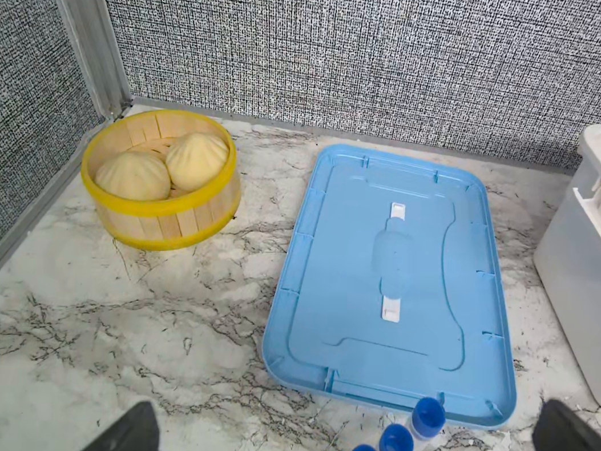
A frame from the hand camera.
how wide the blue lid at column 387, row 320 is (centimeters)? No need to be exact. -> About 25 cm.
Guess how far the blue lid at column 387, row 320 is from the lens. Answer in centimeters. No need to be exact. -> About 40 cm.
